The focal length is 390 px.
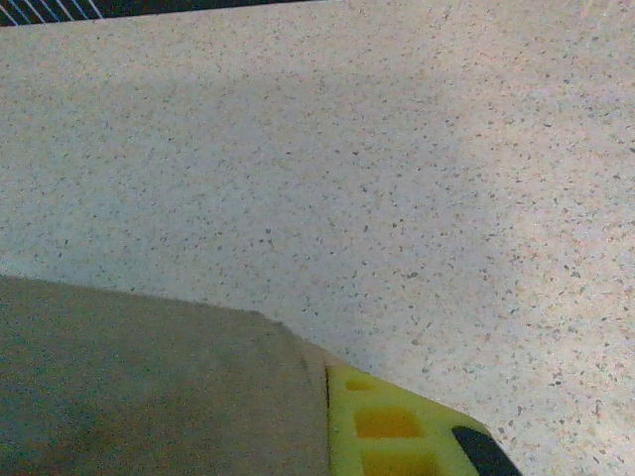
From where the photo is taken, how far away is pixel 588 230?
0.832 feet

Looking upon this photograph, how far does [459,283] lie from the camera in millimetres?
253

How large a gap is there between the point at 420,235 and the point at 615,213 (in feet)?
0.42

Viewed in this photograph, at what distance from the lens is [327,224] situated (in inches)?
11.19

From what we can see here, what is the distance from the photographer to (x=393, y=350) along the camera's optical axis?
243 mm

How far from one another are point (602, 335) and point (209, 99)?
348 mm

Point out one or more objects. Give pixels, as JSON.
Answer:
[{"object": "cardboard", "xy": [148, 387]}]

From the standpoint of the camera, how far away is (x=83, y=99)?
378mm

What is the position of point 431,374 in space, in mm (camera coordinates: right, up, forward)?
(68, -80, 234)

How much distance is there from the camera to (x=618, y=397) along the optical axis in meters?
0.21

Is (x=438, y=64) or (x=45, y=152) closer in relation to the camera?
(x=438, y=64)

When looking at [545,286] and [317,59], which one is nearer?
[545,286]

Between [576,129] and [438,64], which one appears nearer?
[576,129]

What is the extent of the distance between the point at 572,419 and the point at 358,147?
0.23 m

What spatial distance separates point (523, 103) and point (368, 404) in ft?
1.00

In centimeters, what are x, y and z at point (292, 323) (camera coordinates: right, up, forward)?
(-1.8, -5.4, 25.9)

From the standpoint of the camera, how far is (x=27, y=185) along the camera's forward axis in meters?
0.34

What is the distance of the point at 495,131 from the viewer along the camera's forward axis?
0.963 ft
